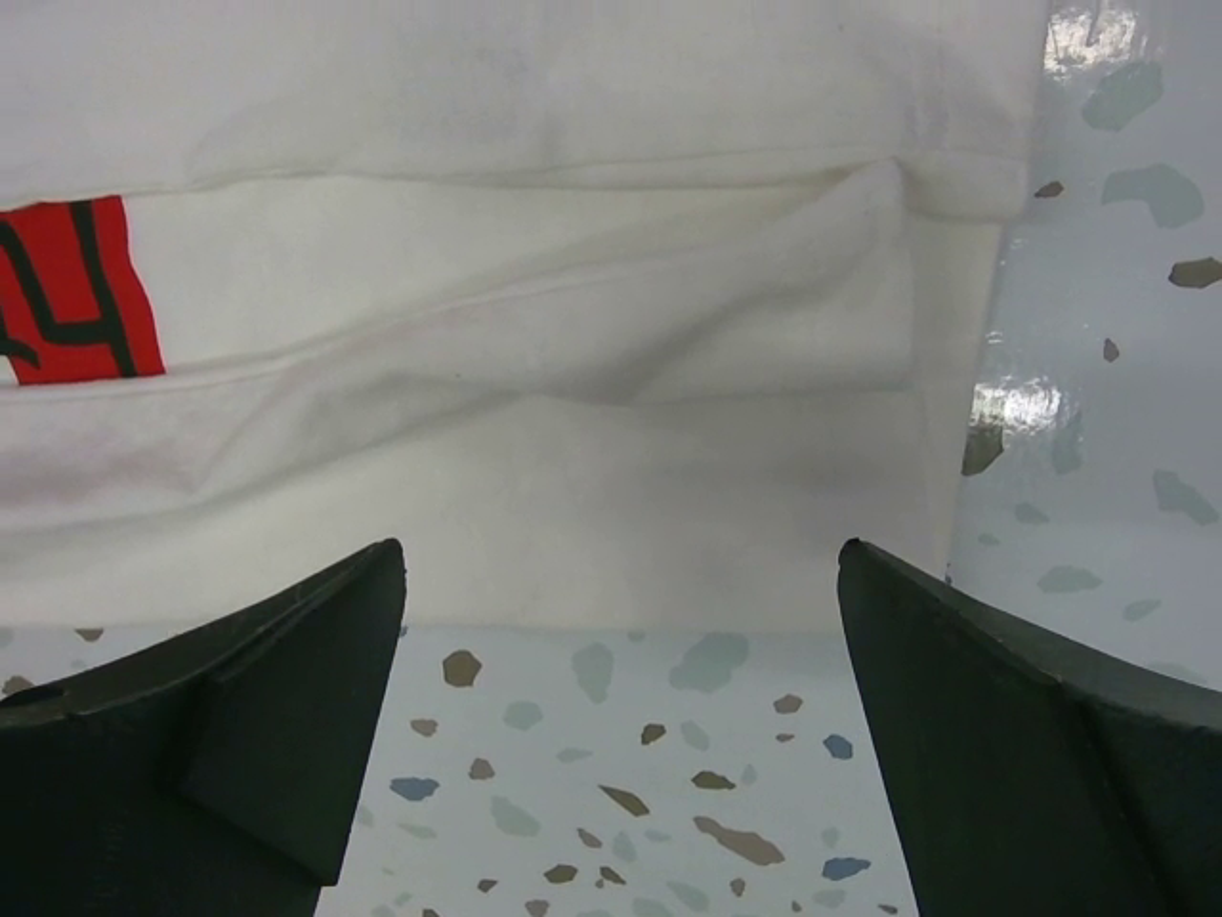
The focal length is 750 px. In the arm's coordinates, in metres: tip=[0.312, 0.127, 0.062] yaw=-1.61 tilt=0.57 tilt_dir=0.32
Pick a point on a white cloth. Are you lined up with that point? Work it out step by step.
White cloth: at (621, 405)
Spot straight below the gripper: (665, 472)
Offset right in the picture: about -0.012 m
Offset up in the picture: about 0.018 m
Picture right, in the arm's axes = (cos(yaw), sin(yaw)) = (cos(-1.61), sin(-1.61)) = (-0.039, -0.999)
Picture up, in the arm's axes = (-sin(yaw), cos(yaw)) = (0.999, -0.039)
Move = offset right * picture right + offset up * picture up = -0.012 * (-0.039, -0.999) + 0.018 * (0.999, -0.039) = (0.018, 0.011) m
New position = tip + move = (0.312, 0.127) + (0.018, 0.011) = (0.330, 0.138) m
Length of the move = sqrt(0.018^2 + 0.011^2) = 0.021 m
Lined up (within 0.02 m)? 0.021 >= 0.02, so no
